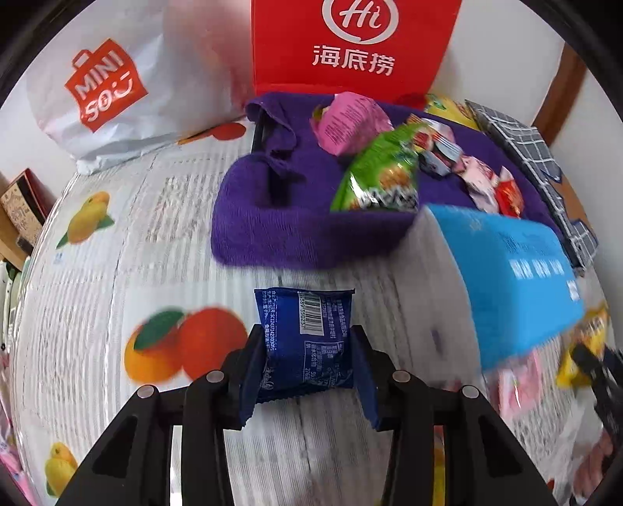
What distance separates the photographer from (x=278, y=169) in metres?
0.158

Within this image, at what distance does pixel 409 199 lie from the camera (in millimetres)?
142

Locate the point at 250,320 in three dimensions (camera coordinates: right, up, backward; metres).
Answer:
(-0.032, -0.028, -0.131)

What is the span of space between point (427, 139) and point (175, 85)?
0.247 metres

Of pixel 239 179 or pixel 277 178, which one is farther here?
pixel 277 178

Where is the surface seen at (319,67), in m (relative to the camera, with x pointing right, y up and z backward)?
(0.015, 0.232, -0.199)

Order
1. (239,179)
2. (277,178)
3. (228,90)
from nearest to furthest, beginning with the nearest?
1. (239,179)
2. (277,178)
3. (228,90)

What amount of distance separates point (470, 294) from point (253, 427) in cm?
12.1

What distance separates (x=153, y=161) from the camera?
0.201 meters

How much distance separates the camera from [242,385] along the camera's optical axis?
7.2cm

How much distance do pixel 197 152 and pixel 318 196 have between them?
142 mm

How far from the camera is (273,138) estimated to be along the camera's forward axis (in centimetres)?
19.9

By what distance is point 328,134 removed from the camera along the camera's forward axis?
153 millimetres

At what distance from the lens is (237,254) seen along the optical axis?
0.455ft

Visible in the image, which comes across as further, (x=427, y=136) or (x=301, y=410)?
(x=427, y=136)

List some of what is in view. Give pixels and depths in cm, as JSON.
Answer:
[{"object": "small dark blue foil packet", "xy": [304, 343], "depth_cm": 10.1}]

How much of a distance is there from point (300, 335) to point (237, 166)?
0.349ft

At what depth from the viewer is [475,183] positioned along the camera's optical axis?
180mm
